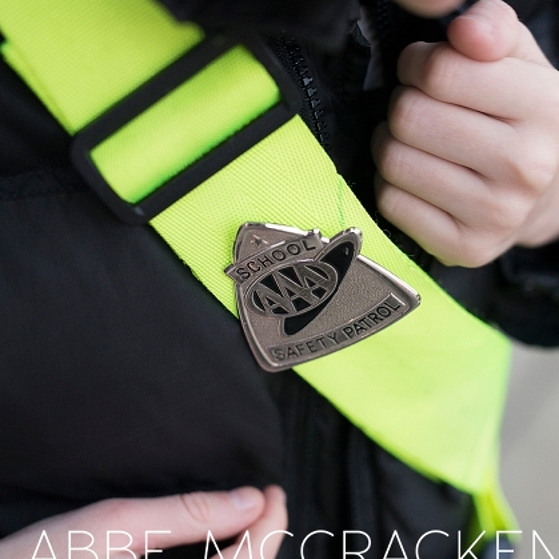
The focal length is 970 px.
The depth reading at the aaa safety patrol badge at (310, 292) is 0.261 metres.
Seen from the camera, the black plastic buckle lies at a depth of 0.244 metres.
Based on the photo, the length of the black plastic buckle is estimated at 0.054 metres.
